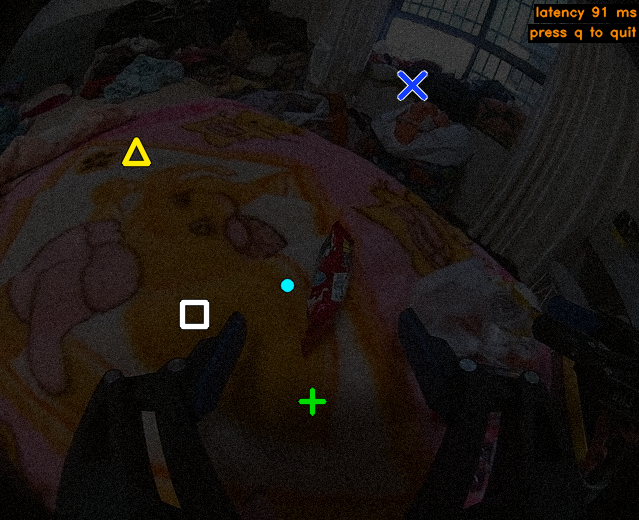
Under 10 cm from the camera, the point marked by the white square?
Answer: No
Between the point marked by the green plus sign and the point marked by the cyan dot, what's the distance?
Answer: 7.8 cm
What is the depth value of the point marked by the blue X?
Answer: 117.3 cm
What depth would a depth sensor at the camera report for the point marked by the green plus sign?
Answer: 12.2 cm
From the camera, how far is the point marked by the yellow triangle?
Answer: 27.4 cm
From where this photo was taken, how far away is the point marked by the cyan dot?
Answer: 16.5 cm
